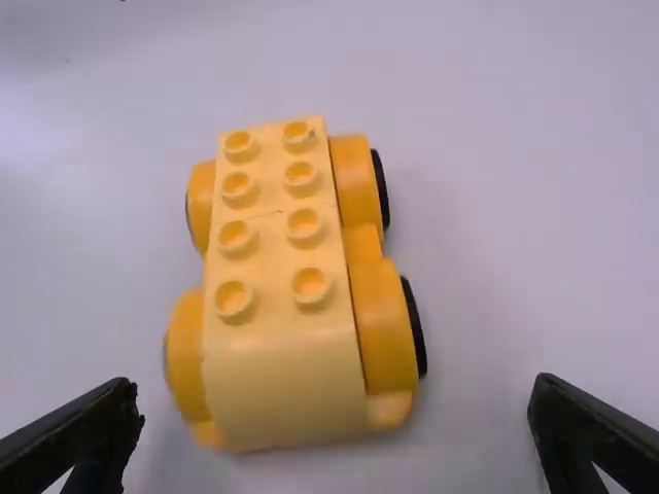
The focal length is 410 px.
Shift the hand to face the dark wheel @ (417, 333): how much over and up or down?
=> 0.7 inches to the right and 0.7 inches up
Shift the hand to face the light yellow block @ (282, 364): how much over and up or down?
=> 0.4 inches to the left and 0.7 inches up
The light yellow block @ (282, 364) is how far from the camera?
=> about 3.1 inches
